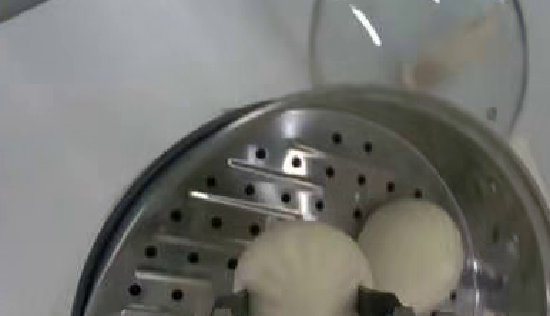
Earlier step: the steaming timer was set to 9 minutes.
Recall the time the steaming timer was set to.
9 minutes
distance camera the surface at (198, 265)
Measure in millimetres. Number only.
276
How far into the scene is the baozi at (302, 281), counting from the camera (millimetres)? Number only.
223
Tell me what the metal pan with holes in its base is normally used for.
steaming food
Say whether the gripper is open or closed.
open
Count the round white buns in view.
There are two buns.
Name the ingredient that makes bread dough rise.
yeast
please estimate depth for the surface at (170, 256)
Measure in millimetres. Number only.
269
